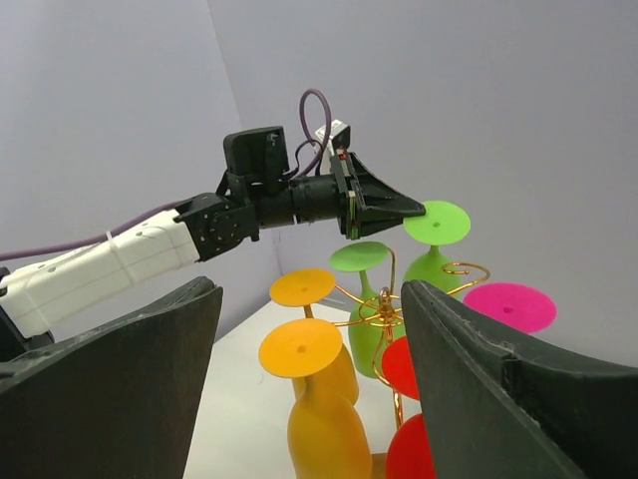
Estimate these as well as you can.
Where along the depth axis is the point at 69,204, counting from the camera? Use a full sentence. Answer: The point at 69,204 sits 71.4 cm from the camera.
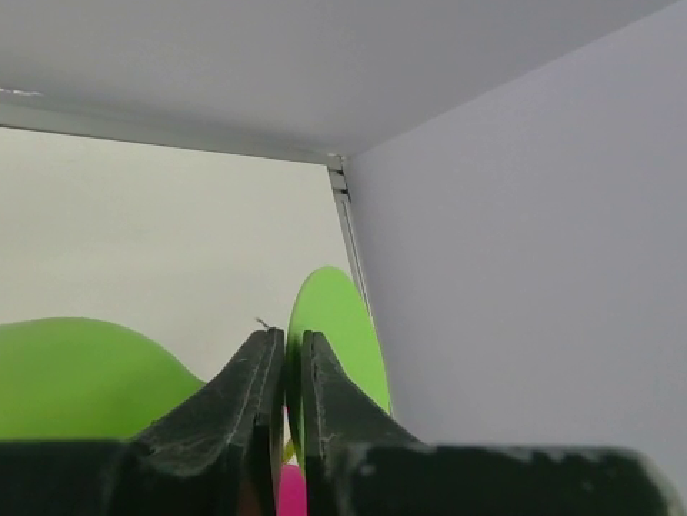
Where along the depth axis is the point at 540,72, counting from the camera? Use a full sentence. Answer: The point at 540,72 sits 66.9 cm from the camera.
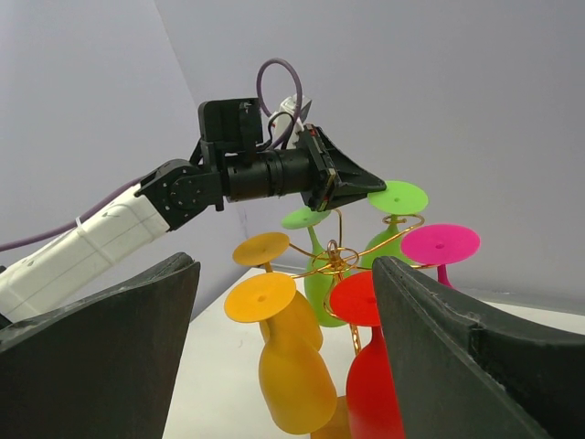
Where along the depth axis is the point at 92,196, counting from the camera? Use a full sentence. Answer: The point at 92,196 sits 78.8 cm from the camera.
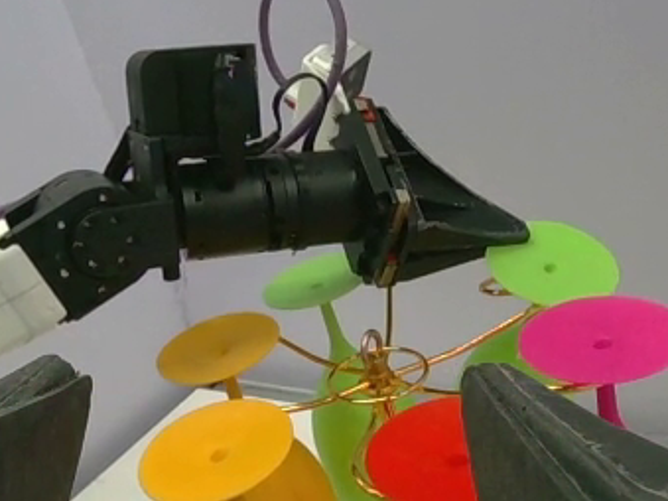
Where along the depth axis is the point at 73,290, counting from the camera? Use a full sentence. Answer: The point at 73,290 sits 39.4 cm from the camera.
